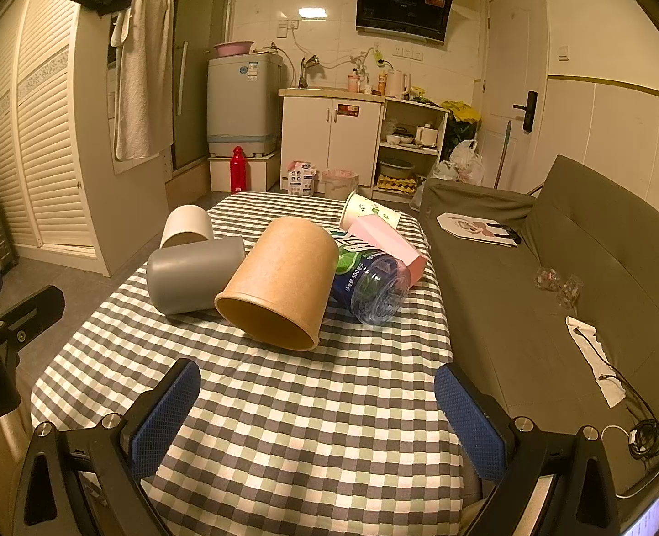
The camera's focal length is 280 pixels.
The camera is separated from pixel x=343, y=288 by 265mm.
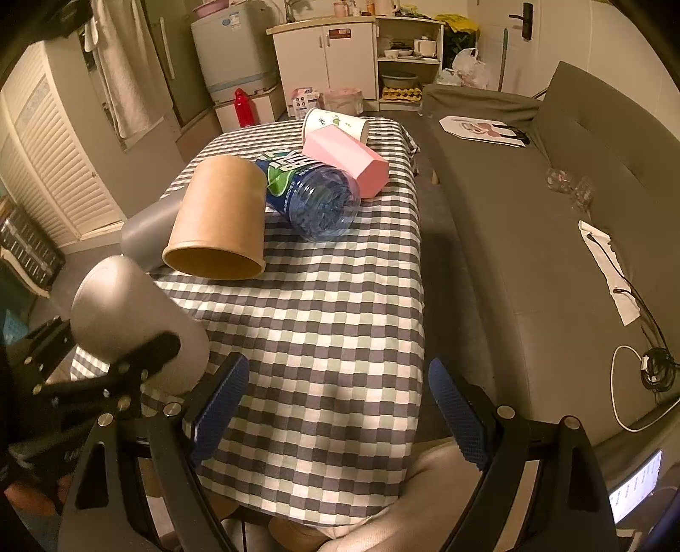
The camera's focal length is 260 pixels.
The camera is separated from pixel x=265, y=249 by 257mm.
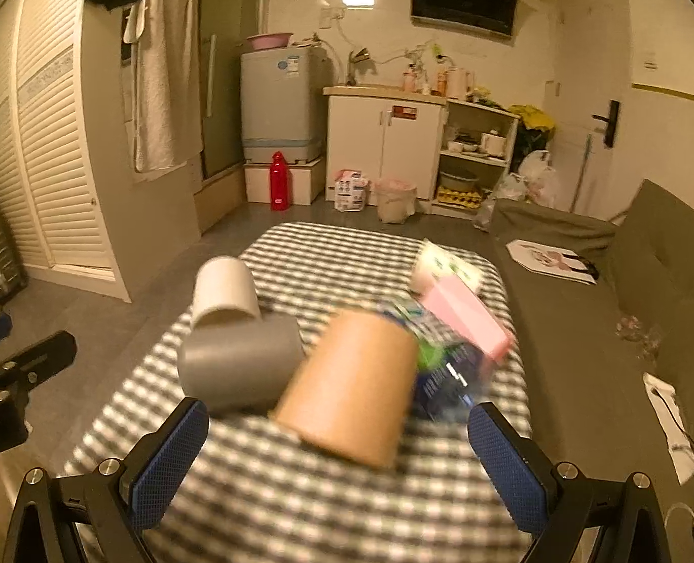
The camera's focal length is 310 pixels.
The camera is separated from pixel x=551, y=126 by 1598mm.
